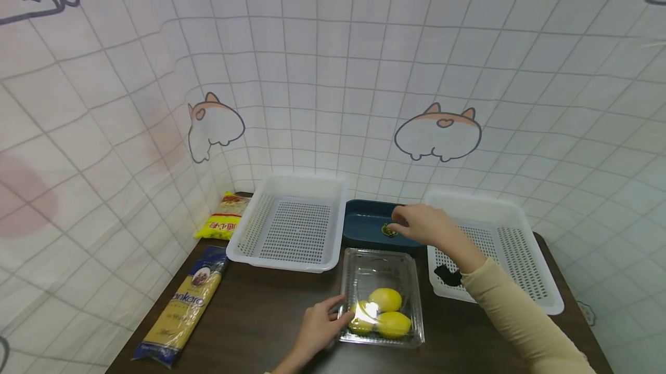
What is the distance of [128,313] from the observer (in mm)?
539

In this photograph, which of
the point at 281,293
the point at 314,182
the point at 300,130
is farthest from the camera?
the point at 314,182

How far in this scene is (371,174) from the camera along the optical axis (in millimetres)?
794

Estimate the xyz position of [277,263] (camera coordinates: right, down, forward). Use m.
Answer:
(-0.133, 0.198, 0.606)

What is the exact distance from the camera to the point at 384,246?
717mm

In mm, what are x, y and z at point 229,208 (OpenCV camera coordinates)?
(-322, 72, 803)

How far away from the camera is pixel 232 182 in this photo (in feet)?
2.87

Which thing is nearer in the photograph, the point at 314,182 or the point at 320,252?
the point at 320,252

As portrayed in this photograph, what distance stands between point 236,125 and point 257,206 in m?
0.26

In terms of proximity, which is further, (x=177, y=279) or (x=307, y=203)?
(x=307, y=203)

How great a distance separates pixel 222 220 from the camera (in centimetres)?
76.6

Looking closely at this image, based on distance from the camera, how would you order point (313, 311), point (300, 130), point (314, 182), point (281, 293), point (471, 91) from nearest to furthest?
point (313, 311) < point (471, 91) < point (281, 293) < point (300, 130) < point (314, 182)

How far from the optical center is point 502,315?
37.5 centimetres

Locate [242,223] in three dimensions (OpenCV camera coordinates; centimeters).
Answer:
(-24.1, 10.7, 68.6)

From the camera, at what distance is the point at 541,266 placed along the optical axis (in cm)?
60.8

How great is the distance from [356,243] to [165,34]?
0.67 meters

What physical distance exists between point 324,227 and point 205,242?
13.89 inches

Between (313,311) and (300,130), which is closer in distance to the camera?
(313,311)

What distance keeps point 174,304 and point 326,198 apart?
504 mm

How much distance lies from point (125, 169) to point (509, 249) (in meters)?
0.92

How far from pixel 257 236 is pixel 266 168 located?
247 mm

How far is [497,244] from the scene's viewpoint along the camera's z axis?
0.77 metres

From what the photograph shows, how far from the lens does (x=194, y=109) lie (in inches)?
24.19
